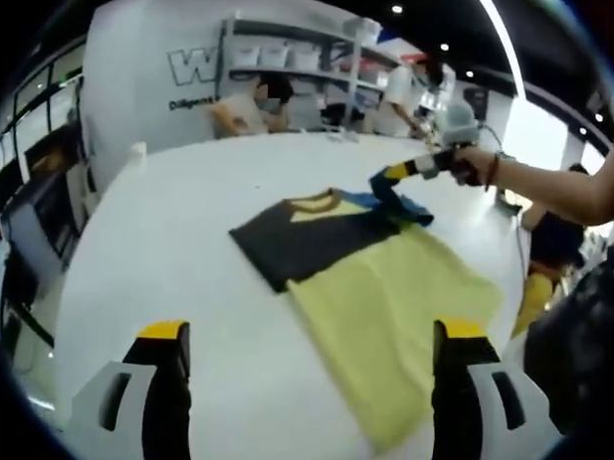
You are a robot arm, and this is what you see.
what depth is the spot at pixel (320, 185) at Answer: around 0.542 meters
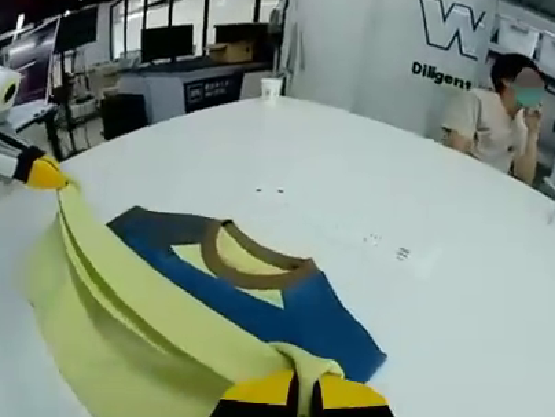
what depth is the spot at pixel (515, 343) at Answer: around 0.215 meters
